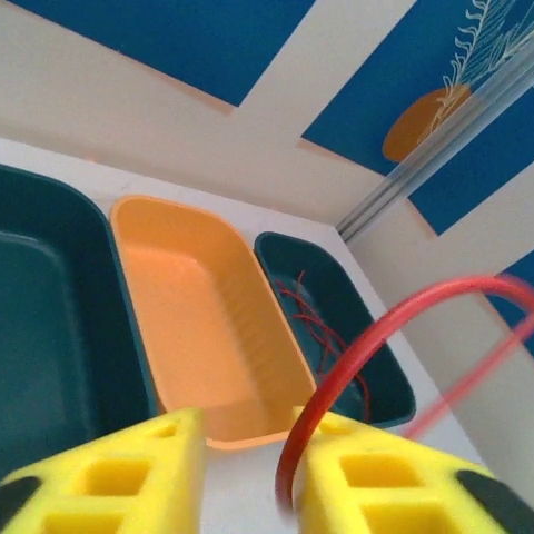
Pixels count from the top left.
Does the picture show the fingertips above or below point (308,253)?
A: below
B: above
A
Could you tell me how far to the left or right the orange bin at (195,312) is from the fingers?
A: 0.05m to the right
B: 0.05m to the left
B
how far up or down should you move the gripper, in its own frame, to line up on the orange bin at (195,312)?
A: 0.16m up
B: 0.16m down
B
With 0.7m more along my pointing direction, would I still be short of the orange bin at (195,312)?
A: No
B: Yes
A
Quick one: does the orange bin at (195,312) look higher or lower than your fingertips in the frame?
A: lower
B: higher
B
